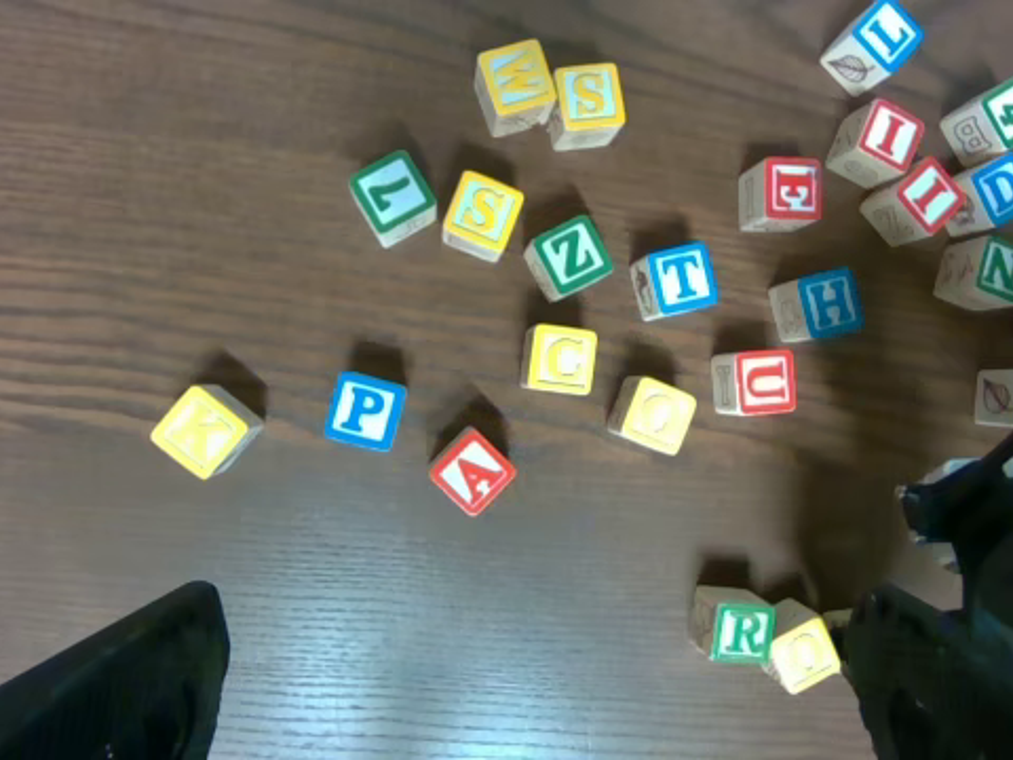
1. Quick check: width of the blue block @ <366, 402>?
0.031 meters
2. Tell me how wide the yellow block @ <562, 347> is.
0.033 meters
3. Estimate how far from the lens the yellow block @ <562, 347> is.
0.319 meters
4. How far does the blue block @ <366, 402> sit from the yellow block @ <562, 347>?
0.093 meters
